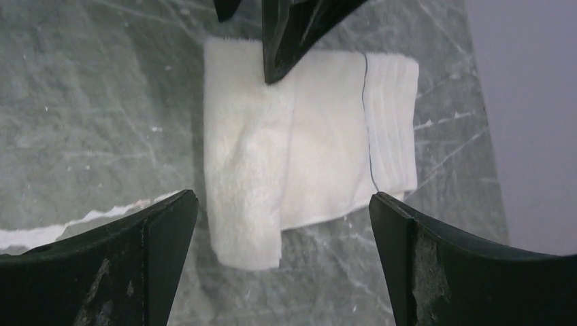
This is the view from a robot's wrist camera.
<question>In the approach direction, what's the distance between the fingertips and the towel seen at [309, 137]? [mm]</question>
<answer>103 mm</answer>
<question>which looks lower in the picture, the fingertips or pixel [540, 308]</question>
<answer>Pixel [540, 308]</answer>
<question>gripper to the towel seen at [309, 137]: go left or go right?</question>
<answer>Right</answer>
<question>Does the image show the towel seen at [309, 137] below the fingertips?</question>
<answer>No</answer>
